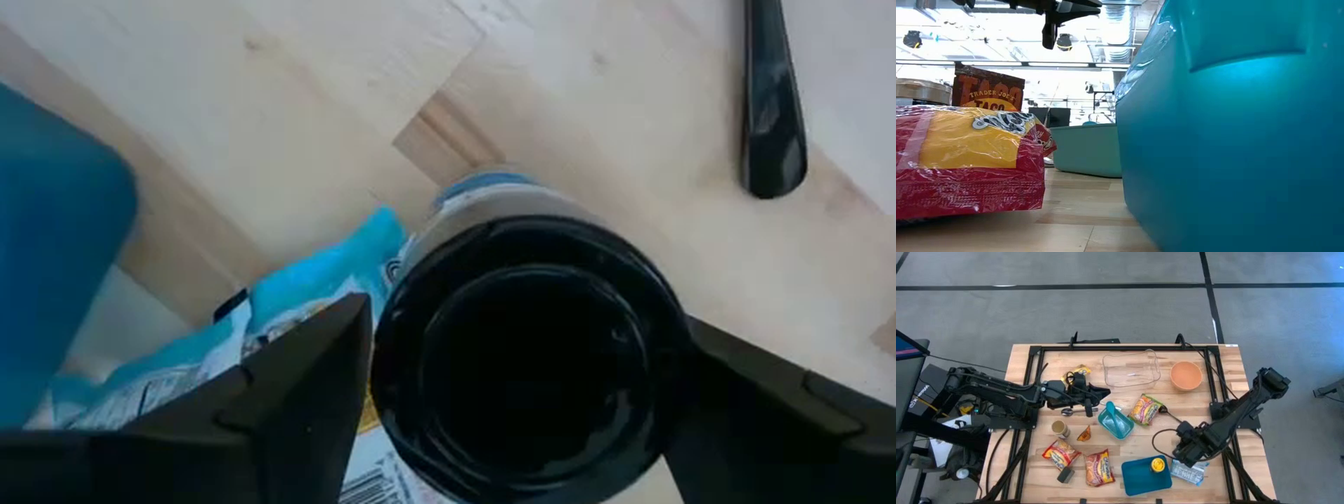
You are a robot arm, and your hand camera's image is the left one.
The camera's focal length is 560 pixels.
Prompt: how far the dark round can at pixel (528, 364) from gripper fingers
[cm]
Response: 3.2 cm.

